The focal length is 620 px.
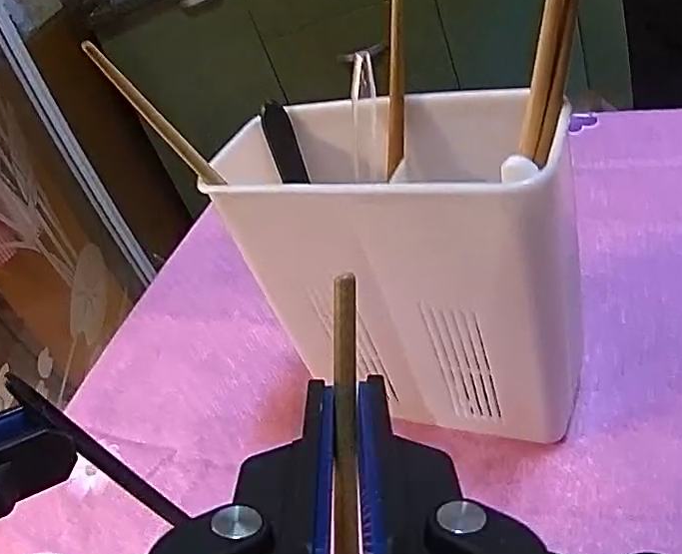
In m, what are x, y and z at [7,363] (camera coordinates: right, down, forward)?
(-0.492, 0.132, 0.809)

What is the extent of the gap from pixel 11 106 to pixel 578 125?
1.005 metres

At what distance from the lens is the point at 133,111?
1.646 metres

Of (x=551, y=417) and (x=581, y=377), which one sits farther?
(x=581, y=377)

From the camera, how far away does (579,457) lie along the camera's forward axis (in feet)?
0.872

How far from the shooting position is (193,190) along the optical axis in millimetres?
1772

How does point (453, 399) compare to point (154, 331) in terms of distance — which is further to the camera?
point (154, 331)

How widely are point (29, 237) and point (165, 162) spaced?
76.6 cm

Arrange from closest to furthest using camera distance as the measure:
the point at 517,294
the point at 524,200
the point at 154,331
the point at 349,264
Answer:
the point at 524,200, the point at 517,294, the point at 349,264, the point at 154,331

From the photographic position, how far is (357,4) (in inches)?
58.09

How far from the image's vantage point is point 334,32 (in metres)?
1.514

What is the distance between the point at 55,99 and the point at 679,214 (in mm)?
1282

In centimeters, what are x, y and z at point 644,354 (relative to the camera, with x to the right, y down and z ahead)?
(16.0, 4.2, 29.5)

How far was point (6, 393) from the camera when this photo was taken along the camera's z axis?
0.781 metres

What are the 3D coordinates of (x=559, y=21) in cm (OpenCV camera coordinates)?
(7.2, -8.3, 18.0)

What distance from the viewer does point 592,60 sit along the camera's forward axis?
5.292 ft

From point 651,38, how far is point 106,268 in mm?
1322

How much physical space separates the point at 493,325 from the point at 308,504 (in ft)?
0.511

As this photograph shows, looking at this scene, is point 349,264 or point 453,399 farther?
point 453,399

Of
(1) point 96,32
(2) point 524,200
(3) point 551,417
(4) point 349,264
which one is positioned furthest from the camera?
(1) point 96,32

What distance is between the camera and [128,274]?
1.349 metres

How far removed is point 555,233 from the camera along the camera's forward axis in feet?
0.644

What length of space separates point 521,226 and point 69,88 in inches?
54.73
